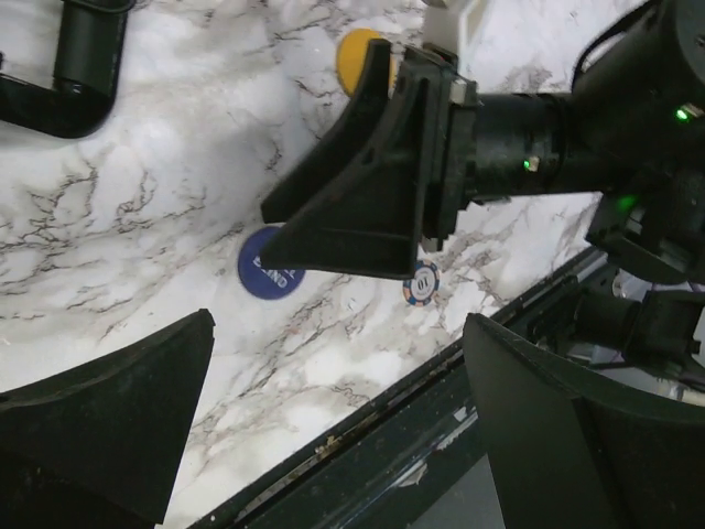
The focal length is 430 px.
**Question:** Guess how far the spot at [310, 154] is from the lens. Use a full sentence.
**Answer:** Seen from the camera, the spot at [310, 154] lies at a depth of 9.9 inches.

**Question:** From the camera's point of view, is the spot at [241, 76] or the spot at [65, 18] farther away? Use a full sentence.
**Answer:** Of the spot at [65, 18] and the spot at [241, 76], the one sitting further away is the spot at [241, 76].

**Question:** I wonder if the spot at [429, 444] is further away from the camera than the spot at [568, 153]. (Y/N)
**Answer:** Y

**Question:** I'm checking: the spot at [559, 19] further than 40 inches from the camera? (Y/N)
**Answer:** N

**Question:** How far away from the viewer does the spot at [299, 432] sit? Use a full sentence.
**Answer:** The spot at [299, 432] has a depth from the camera of 12.5 inches.

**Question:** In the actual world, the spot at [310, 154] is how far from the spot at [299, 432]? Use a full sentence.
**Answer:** distance from the spot at [310, 154] to the spot at [299, 432] is roughly 7.8 inches

